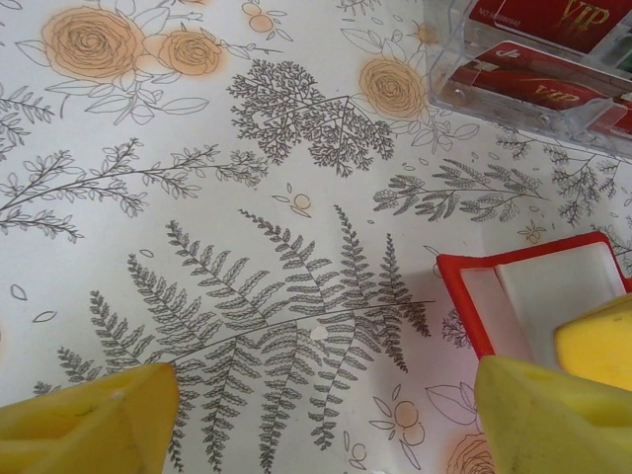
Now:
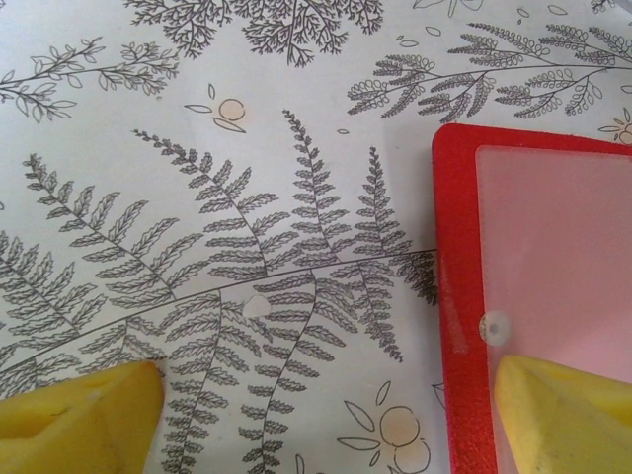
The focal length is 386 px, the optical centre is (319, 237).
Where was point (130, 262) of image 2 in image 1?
[238, 298]
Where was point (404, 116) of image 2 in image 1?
[407, 214]
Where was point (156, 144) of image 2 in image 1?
[254, 220]
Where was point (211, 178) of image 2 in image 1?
[290, 246]
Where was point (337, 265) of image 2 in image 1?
[368, 308]
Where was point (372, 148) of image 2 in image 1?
[388, 234]
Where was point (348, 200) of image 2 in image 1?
[374, 267]
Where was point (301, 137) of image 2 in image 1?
[345, 223]
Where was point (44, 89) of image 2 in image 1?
[180, 176]
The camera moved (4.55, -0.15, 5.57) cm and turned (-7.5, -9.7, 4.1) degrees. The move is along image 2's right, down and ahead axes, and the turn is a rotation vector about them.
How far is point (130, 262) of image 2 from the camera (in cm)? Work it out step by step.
Match in image 1: (238, 298)
Lens distortion: small
Corrected for the turn = (238, 298) rotated by (7.5, 9.7, -4.1) degrees = (308, 249)
Shift in x = 308 - 130 = 178 px
Pixels from centre = 308 - 319 = -11 px
Depth = (focal length * move right - pixels from centre * move ahead) / shift = (386 * 4.55 - (-11) * 5.57) / 178 = (1756.3 - (-61.27)) / 178 = 1817.57 / 178 = 10.2 cm
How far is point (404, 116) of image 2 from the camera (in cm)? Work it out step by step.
Match in image 1: (407, 214)
Lens distortion: small
Corrected for the turn = (407, 214) rotated by (7.5, 9.7, -4.1) degrees = (478, 151)
Shift in x = 478 - 404 = 74 px
Pixels from centre = 478 - 319 = 159 px
Depth = (focal length * move right - pixels from centre * move ahead) / shift = (386 * 4.55 - 159 * 5.57) / 74 = (1756.3 - 885.63) / 74 = 870.67 / 74 = 11.8 cm
